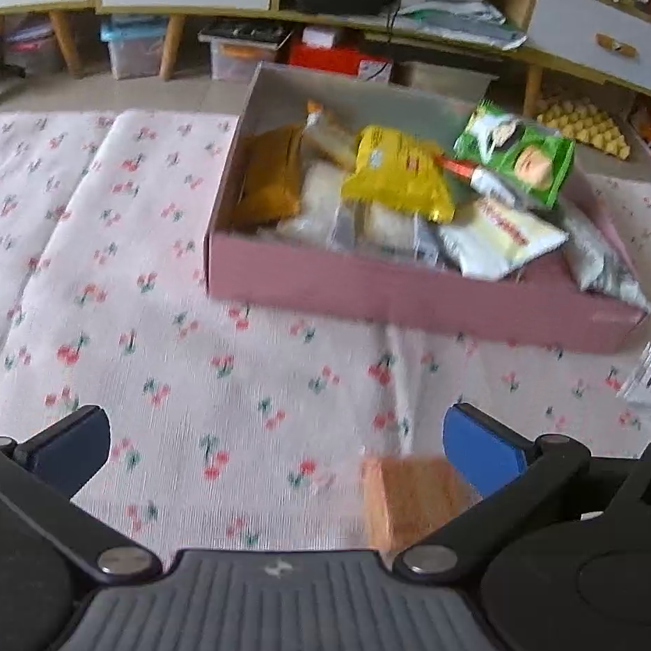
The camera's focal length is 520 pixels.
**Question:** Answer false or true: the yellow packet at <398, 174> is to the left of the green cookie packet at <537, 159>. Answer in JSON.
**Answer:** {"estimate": "true"}

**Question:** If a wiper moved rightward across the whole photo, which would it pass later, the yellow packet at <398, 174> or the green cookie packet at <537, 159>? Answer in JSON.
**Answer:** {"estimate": "the green cookie packet"}

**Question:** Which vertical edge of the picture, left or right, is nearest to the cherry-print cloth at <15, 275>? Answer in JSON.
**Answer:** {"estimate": "left"}

